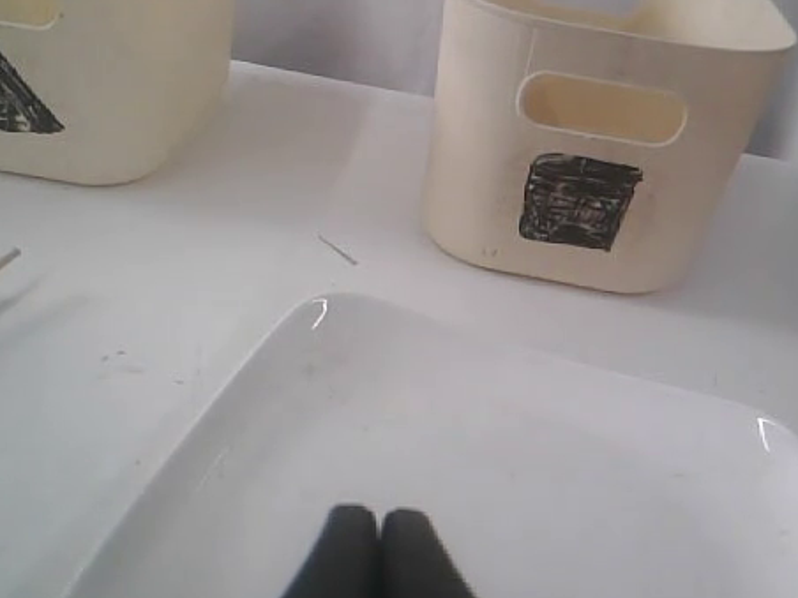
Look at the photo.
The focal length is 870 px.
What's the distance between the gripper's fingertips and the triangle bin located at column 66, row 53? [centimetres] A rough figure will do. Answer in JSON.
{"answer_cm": 43}
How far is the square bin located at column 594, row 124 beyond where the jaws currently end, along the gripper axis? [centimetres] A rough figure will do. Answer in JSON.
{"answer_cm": 36}
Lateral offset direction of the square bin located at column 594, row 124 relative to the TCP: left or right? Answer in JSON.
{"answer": "right"}
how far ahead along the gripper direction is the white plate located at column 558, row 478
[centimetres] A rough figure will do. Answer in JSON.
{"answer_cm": 22}
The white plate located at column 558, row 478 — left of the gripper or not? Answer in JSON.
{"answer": false}
